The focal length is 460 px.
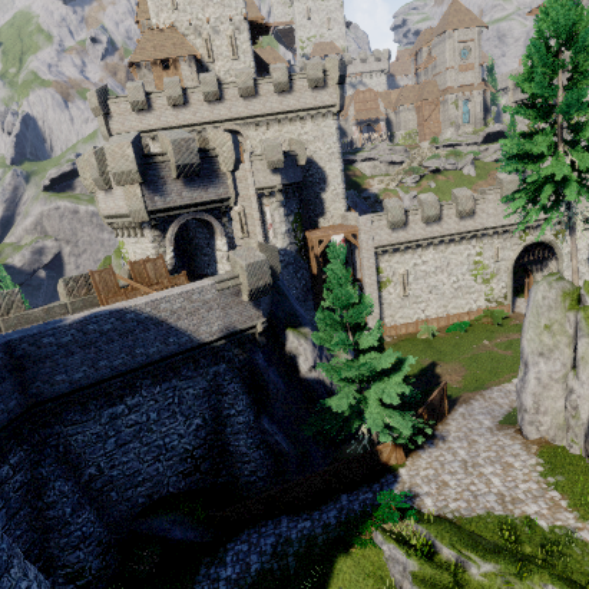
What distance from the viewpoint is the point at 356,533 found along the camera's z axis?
1633 centimetres

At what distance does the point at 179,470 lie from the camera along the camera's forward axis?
20973 mm

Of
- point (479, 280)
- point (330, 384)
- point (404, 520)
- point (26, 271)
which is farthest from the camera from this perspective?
point (26, 271)

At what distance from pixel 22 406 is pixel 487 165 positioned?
7462cm

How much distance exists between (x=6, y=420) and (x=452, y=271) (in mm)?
35562

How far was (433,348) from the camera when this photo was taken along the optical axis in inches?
1463

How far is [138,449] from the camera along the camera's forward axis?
19640 millimetres

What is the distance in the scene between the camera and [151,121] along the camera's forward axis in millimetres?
40202

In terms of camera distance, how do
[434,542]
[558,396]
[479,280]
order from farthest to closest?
[479,280]
[558,396]
[434,542]

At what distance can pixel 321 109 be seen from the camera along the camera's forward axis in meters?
42.1

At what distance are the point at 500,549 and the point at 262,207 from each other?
31.3 meters

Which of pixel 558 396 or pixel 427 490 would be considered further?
pixel 558 396

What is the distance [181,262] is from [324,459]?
14.6 m

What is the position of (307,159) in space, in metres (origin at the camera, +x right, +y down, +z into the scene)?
(1.20, -12.13, 43.06)

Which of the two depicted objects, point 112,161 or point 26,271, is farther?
point 26,271

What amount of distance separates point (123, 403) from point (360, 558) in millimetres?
11227

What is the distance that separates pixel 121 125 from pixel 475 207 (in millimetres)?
30584

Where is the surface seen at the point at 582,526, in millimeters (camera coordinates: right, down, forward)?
(9297, 7503, 14132)

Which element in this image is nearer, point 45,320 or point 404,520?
point 404,520

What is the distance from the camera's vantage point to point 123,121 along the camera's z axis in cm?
3990

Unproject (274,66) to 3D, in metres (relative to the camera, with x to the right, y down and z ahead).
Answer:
(-1.67, -19.02, 40.44)

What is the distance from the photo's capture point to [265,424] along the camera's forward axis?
22119 mm

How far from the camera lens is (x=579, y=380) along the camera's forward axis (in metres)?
18.0
